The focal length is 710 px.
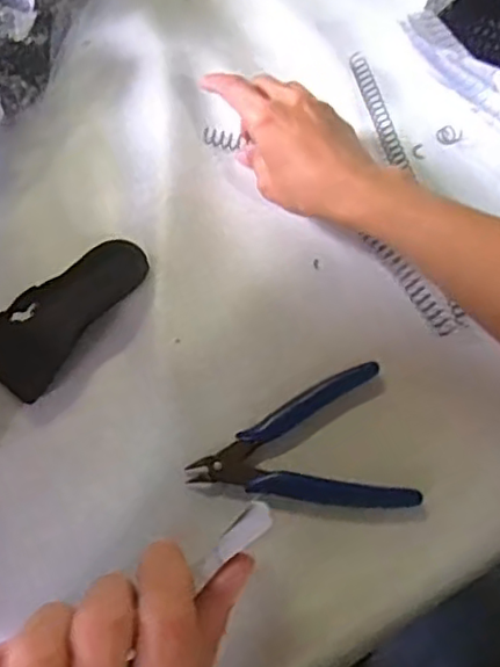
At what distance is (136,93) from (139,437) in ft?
0.889

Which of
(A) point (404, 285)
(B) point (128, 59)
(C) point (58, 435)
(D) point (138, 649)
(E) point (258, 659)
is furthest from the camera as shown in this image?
(B) point (128, 59)

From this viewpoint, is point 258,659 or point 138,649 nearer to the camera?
point 138,649

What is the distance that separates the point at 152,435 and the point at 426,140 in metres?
0.287

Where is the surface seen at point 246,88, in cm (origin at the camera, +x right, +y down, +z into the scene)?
(-0.3, -15.5, 45.2)

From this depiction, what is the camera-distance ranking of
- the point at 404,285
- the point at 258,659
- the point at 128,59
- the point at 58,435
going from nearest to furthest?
the point at 258,659 < the point at 58,435 < the point at 404,285 < the point at 128,59

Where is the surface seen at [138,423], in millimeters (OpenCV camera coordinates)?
(-66, 54, 412)

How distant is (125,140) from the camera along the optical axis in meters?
0.512

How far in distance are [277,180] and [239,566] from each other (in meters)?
0.266

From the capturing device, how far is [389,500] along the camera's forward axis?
15.23 inches

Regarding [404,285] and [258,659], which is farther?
[404,285]

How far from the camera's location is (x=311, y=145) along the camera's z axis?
0.424 m

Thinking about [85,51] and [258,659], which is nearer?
[258,659]

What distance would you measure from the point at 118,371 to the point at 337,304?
5.63 inches

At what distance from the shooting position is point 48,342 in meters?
0.432

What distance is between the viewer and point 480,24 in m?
0.513

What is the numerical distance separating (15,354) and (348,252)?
222 millimetres

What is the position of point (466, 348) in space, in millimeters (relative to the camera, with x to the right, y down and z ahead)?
(127, 9, 429)

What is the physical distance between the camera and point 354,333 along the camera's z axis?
1.447 ft

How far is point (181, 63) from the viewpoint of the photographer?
543mm

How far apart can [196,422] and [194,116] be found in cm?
23.6

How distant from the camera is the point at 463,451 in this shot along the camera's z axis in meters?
0.397

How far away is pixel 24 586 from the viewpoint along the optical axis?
37.1 centimetres
